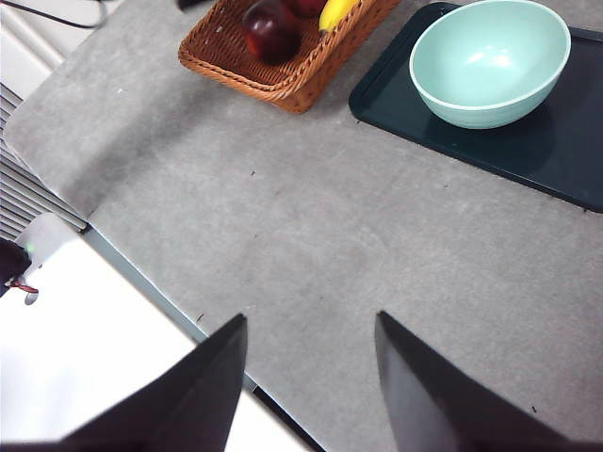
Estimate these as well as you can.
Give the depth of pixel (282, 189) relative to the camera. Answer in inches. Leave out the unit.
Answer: 16.8
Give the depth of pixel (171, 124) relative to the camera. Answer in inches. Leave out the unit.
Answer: 21.1
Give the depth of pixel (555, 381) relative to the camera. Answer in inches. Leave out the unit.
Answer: 10.8
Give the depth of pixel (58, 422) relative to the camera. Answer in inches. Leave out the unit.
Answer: 15.2
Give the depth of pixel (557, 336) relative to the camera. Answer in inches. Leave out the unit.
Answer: 11.3
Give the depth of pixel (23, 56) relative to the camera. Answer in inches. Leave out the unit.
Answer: 50.1
